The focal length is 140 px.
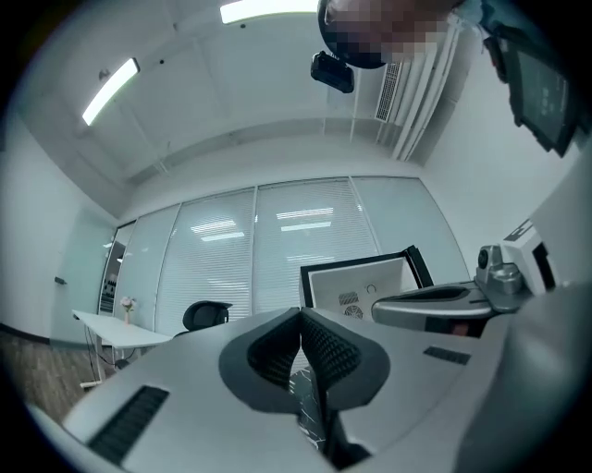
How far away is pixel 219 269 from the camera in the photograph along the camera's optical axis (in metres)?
1.10

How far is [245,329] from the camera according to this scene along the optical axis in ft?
0.23

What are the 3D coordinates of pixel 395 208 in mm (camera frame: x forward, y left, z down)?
(1292, -1018, -316)

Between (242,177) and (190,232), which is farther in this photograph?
(242,177)

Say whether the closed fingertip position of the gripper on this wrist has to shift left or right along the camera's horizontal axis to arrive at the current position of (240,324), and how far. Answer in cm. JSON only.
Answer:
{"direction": "left", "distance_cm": 4.5}

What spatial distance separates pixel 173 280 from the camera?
106.0 cm

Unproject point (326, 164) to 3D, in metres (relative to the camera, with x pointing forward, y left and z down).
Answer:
(1.583, -0.341, -0.902)

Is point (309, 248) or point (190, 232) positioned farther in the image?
point (190, 232)

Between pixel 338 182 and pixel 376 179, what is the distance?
1.631 feet

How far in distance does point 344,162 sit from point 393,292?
1.64 m

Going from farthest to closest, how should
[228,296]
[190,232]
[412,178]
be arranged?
[412,178], [190,232], [228,296]

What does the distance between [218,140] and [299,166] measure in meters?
1.52

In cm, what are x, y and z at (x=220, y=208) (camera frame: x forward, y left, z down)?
(141.2, 87.2, -33.1)

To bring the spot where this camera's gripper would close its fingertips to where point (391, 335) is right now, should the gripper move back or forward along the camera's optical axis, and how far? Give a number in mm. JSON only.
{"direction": "back", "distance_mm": 54}

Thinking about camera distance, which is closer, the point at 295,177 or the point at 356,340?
the point at 356,340

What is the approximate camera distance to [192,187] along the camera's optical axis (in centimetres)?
160.7

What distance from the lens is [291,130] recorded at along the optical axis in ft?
6.18

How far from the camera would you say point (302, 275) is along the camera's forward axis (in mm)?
417

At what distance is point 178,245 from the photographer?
1.23 m

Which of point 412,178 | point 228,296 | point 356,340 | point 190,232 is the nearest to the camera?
point 356,340

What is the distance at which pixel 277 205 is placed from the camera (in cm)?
137.3

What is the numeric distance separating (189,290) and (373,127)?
128.07 inches

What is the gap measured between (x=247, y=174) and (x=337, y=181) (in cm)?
109.6

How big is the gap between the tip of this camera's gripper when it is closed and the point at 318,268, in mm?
327

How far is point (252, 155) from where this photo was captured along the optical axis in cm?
177.7

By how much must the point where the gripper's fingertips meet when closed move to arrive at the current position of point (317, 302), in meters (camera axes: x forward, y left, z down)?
(0.451, -0.071, 0.222)

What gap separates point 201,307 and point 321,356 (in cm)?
74.7
